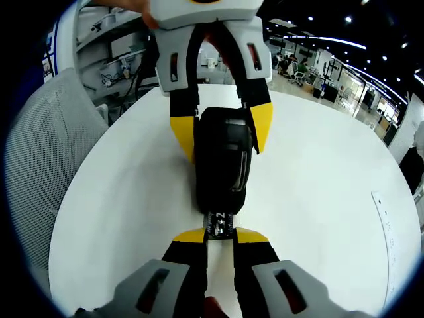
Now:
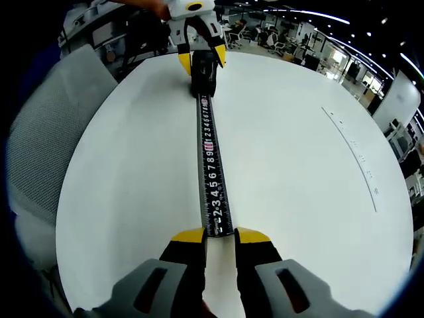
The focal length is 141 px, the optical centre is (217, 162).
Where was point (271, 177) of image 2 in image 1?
out of view
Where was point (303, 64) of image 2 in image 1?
[322, 96]
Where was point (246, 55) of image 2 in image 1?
[278, 95]
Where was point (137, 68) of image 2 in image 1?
[138, 103]
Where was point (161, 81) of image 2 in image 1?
[157, 143]
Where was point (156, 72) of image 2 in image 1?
[155, 119]
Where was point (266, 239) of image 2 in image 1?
on the gripper
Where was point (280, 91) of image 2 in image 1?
[330, 177]
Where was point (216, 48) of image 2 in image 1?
[255, 111]
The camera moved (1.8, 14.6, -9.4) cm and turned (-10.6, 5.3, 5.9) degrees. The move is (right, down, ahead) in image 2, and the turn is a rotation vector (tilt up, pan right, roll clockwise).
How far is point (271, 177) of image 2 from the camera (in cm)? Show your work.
In image 1: out of view, so can't triangulate
Depth by eye ≈ 16.3 cm
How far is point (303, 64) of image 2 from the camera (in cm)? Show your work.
In image 1: (322, 96)
Lens distortion: too large to triangulate
Depth by eye ≈ 297.8 cm
